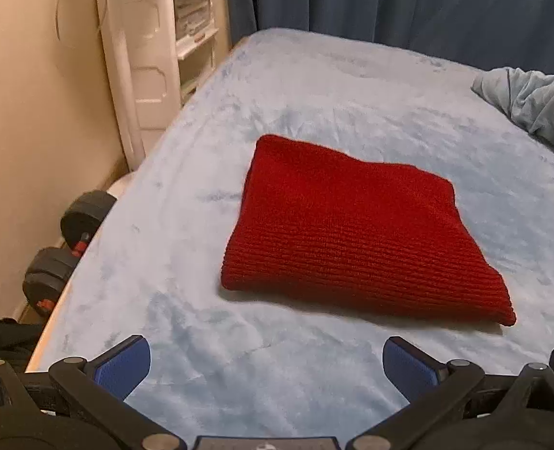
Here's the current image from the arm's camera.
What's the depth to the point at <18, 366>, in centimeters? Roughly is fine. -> 39cm, roughly.
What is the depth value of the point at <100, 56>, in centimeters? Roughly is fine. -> About 99cm from the camera.
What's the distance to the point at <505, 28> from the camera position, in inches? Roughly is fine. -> It's roughly 43in from the lens.
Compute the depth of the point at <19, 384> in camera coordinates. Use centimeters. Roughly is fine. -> 7cm from the camera.
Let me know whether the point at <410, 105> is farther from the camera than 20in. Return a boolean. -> true
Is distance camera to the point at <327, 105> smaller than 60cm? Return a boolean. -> false
